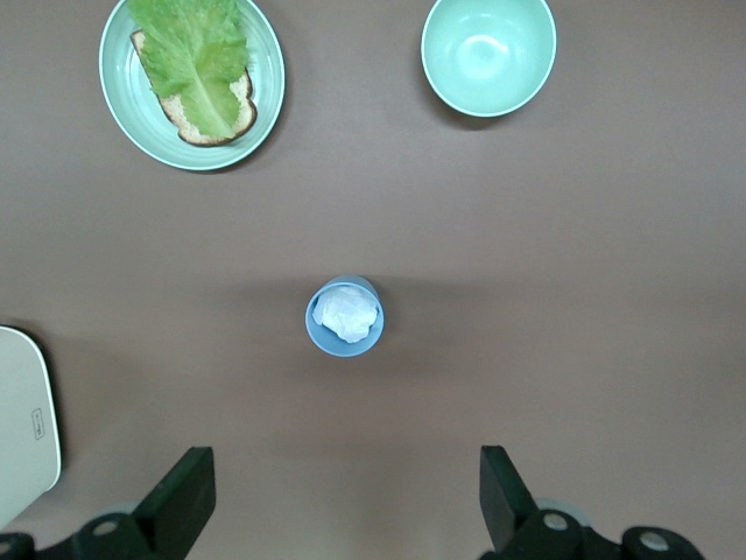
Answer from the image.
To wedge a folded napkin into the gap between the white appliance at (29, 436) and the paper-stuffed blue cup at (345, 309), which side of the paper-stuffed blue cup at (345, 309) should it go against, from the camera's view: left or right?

Left.

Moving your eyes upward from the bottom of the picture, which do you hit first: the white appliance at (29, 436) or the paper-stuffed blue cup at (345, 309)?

The white appliance.

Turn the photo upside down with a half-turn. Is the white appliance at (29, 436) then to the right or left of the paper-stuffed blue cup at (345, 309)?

Right.

